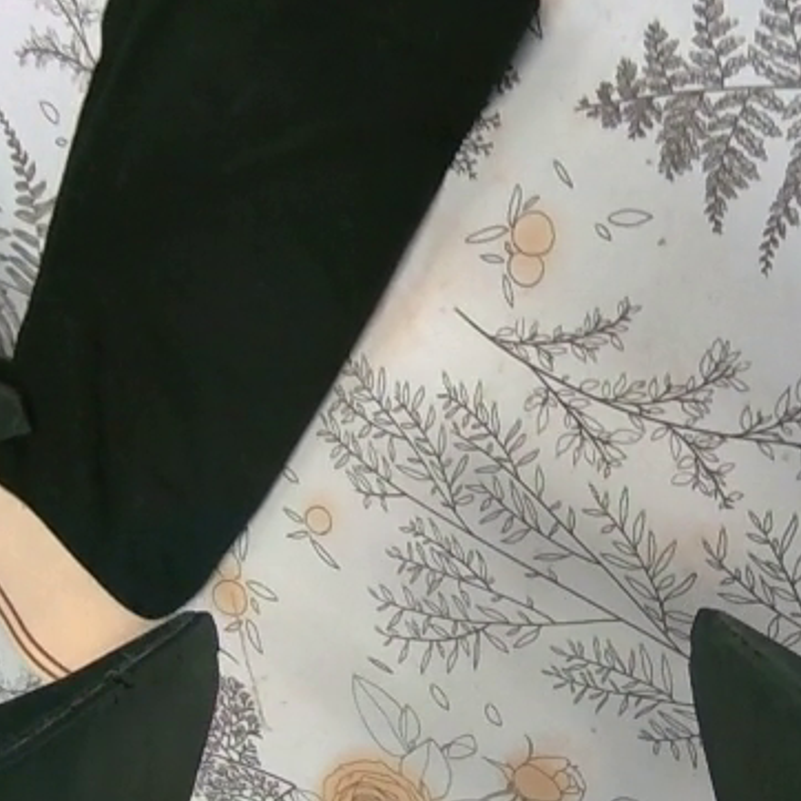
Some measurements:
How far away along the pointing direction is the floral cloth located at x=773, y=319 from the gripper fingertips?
0.063 m.
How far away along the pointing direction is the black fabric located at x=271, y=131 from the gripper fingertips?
0.111 m.
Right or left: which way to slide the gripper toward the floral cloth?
Right.
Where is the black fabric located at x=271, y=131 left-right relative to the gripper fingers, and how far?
0.042 m to the left.
